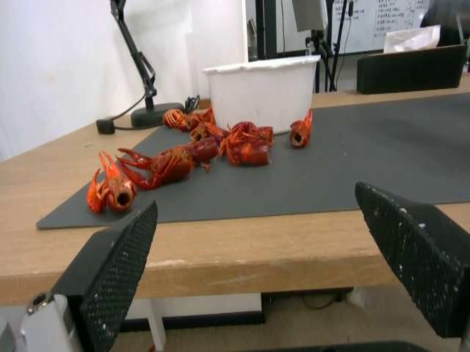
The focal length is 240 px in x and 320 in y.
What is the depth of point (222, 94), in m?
0.413
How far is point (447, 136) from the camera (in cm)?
32.4
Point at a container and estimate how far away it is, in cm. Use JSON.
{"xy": [263, 92], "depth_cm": 38.1}
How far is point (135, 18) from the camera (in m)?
0.749
